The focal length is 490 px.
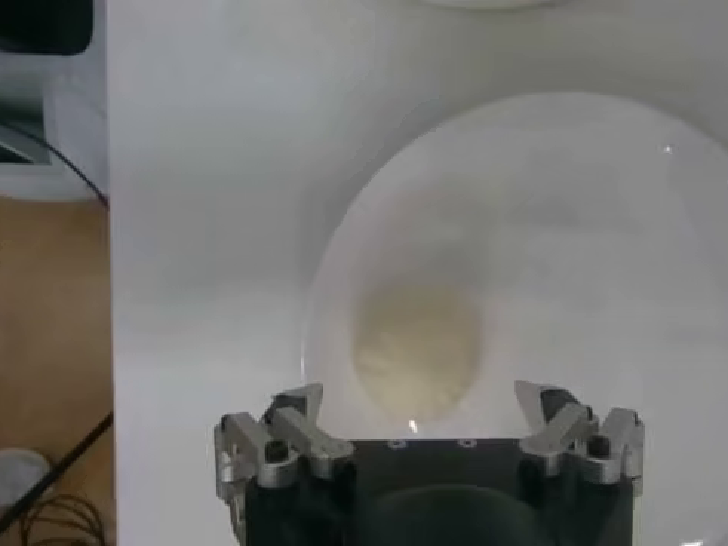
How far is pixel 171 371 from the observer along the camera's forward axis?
320 mm

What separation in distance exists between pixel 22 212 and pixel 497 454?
1213 mm

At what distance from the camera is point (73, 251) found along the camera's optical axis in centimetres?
108.6

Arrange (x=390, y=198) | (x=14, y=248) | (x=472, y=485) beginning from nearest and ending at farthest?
(x=472, y=485) → (x=390, y=198) → (x=14, y=248)

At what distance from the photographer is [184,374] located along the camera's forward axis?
1.048 feet

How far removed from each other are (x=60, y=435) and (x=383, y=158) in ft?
3.765

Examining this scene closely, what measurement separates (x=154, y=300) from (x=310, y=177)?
0.125 metres

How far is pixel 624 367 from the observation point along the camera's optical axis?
0.310 m

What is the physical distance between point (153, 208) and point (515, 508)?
0.272 m

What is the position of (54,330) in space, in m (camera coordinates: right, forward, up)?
(-0.672, 1.102, -0.125)

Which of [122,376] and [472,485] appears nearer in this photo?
[472,485]

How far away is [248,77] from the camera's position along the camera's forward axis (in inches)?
12.01

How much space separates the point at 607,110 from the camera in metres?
0.290

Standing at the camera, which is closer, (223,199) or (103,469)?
(223,199)

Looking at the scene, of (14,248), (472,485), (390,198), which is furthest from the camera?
(14,248)

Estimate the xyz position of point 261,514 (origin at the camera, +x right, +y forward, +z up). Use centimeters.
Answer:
(-2.9, 13.8, -6.8)

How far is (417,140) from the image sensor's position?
0.287 m

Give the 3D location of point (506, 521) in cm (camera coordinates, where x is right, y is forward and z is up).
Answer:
(3.7, 12.3, -6.5)

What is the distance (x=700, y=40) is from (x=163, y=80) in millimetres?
339

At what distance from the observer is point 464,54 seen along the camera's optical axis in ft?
0.989

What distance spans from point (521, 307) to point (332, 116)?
169 millimetres

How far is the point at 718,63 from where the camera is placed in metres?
0.299
